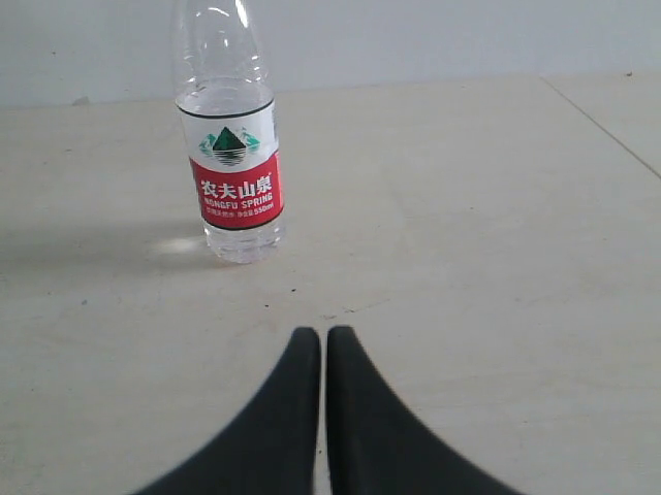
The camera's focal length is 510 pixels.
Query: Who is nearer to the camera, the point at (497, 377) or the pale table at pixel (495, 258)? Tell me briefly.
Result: The point at (497, 377) is the nearer one.
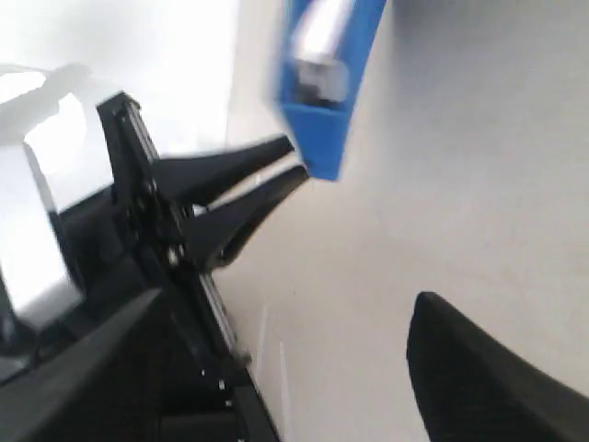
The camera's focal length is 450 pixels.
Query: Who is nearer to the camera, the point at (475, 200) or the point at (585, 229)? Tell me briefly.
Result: The point at (585, 229) is the nearer one.
